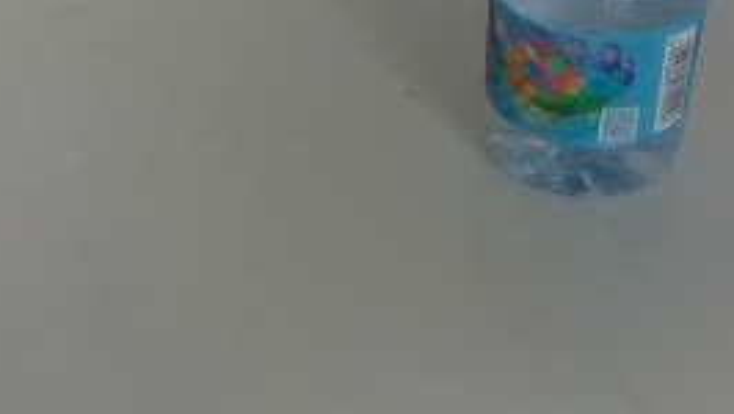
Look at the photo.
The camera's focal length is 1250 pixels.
Where along the depth axis is the spot at [470, 12], counting from the camera in cm? Just the number. 48.8
Where along the depth axis is the spot at [691, 318], counting from the camera in cm? Just the number. 34.5
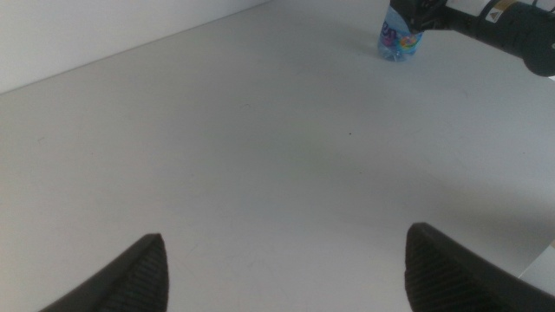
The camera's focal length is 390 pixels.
Where along the depth axis is the spot at [438, 136], counting from the camera in cm? Just the number. 56.0
Where along the depth axis is the spot at [316, 15], counting from the camera in cm? Just the number. 75.8
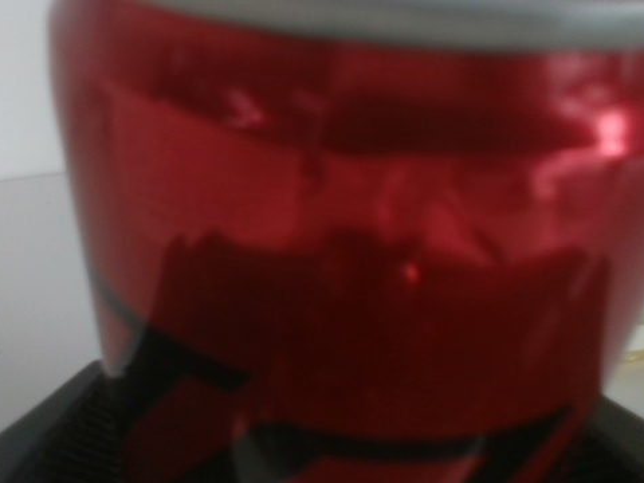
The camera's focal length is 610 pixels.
Where along the depth axis is the can located at [373, 242], counting from the camera in cm? Just the number. 25.5
Where along the depth axis is the spot at [444, 240], counting from the camera in cm? Just the number. 25.8
